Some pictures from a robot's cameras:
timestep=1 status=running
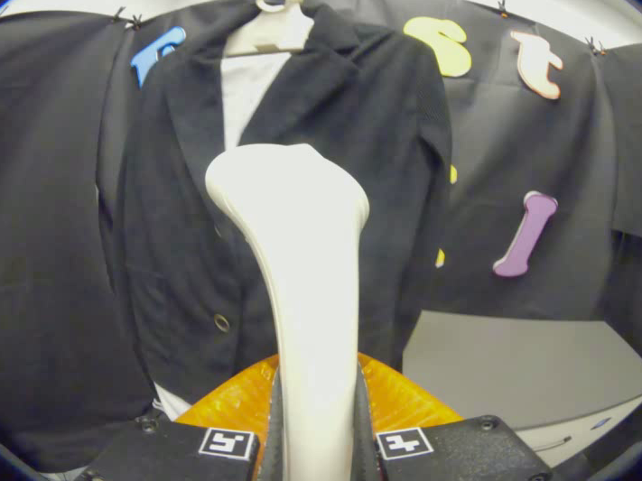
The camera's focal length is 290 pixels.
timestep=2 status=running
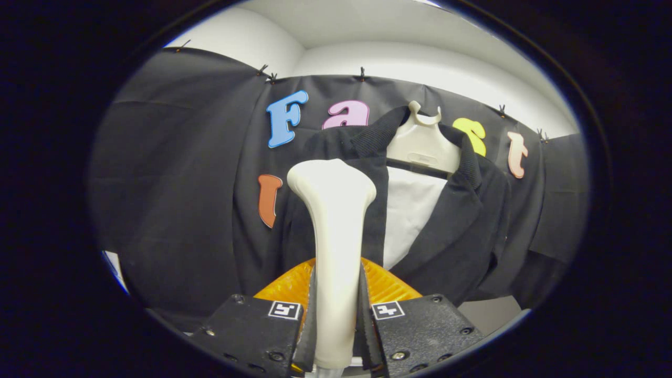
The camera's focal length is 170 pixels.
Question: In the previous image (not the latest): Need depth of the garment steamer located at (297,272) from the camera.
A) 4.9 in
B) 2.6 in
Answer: A)

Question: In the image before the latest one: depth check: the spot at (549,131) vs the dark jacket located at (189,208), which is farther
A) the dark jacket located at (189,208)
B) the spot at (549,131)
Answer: B)

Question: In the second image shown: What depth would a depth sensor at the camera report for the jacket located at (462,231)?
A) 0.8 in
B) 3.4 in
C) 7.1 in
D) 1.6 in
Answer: C)

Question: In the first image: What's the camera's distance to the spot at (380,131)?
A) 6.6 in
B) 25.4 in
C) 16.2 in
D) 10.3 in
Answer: D)

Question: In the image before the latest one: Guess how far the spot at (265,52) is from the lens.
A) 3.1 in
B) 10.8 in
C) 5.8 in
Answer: B)

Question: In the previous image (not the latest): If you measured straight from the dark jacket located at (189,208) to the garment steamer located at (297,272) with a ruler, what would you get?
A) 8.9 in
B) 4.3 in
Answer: A)

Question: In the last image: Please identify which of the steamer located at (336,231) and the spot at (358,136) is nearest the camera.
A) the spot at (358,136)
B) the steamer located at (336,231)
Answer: B)

